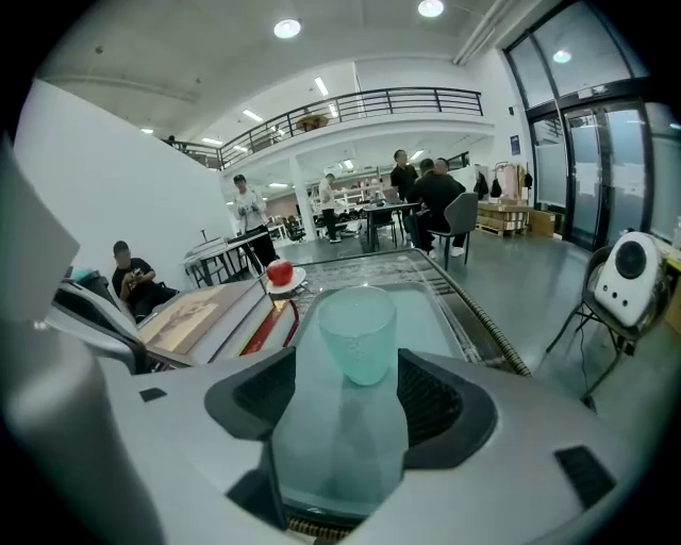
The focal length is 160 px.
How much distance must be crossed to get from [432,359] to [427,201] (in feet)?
6.16

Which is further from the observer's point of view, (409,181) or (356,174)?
(356,174)

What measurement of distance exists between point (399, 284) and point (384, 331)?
0.745 feet

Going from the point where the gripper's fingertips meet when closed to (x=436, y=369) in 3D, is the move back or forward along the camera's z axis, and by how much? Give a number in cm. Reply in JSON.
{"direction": "back", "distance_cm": 5.1}

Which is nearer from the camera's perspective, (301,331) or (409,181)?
(301,331)

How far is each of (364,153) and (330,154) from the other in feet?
3.11

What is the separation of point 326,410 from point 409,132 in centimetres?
467.3

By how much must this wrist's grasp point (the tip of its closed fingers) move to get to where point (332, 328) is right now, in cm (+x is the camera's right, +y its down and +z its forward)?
(-0.3, 0.7, 5.7)

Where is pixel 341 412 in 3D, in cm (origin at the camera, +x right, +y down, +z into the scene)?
(-0.1, 15.2, 14.1)

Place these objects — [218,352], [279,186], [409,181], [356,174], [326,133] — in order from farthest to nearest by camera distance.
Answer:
[279,186] → [356,174] → [326,133] → [409,181] → [218,352]

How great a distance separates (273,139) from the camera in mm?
3388

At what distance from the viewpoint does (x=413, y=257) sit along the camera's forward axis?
496 millimetres

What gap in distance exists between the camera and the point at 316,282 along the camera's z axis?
465 millimetres

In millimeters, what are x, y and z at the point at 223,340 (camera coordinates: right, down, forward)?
(-138, 80, 156)

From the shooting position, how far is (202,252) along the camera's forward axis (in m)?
1.02

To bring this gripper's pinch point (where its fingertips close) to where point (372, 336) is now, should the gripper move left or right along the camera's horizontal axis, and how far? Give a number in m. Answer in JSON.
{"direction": "right", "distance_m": 0.033}

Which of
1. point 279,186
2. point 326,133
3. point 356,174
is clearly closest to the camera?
point 326,133

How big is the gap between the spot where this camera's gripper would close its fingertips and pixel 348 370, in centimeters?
7.5

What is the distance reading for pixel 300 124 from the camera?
320.0 cm

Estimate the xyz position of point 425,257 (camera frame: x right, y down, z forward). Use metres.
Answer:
(0.260, -0.045, 0.469)

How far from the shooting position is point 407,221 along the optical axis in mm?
2097

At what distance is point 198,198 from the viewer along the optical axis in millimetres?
2041

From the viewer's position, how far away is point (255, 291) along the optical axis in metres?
0.23

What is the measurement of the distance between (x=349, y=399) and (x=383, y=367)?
0.180ft

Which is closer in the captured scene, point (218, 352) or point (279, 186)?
point (218, 352)

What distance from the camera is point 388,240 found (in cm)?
299.2

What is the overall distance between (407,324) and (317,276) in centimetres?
32.6
